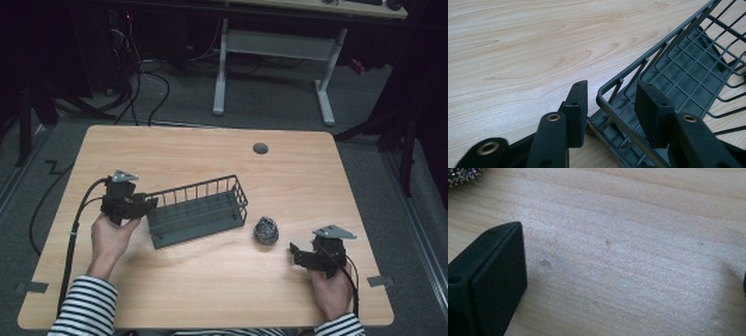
> Depth difference? the point at (502, 208) vs. the point at (499, 298). Use a full sentence.
From the viewpoint, the point at (502, 208) is farther than the point at (499, 298) by approximately 1.8in.
> how far away is the point at (742, 256) from the camera in this shot
Tell me briefly.
The scene depth at the point at (742, 256) is 4.4in.
> I'd like the distance from the camera to the point at (711, 188). Use a full sentence.
Seen from the camera, the point at (711, 188) lies at a depth of 4.8in.
> camera to the point at (622, 171) longer than camera to the point at (687, 306)? Write 1 for yes and 0 for no.
1
> Please report the distance between the lens and the point at (548, 273). Tell me briefly.
The point at (548, 273) lies at roughly 4.4in from the camera.
> Give the 3D distance separating the point at (687, 306) and the point at (742, 256). Use a full sentence.
distance from the point at (687, 306) to the point at (742, 256) is roughly 1.1in
